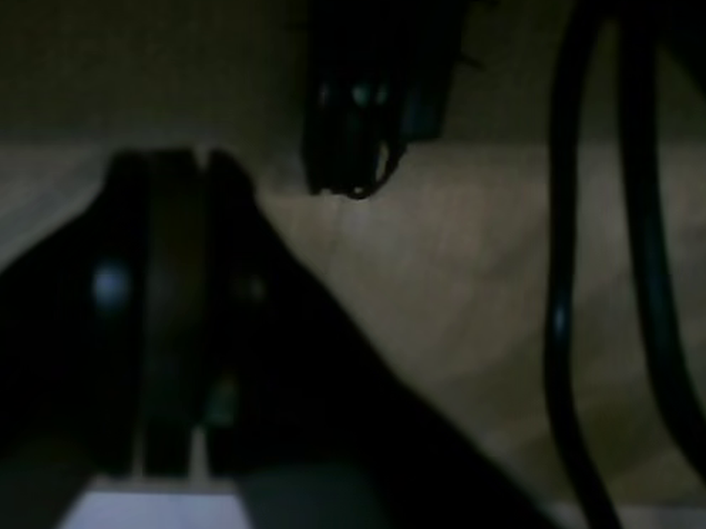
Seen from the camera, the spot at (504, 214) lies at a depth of 79.8 centimeters.
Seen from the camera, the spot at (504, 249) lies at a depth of 82.8 centimeters.
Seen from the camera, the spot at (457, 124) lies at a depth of 72.4 centimeters.
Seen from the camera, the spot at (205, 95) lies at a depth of 66.0 centimeters.
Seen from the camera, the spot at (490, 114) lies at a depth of 72.3 centimeters.
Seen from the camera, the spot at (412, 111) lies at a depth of 66.5 centimeters.
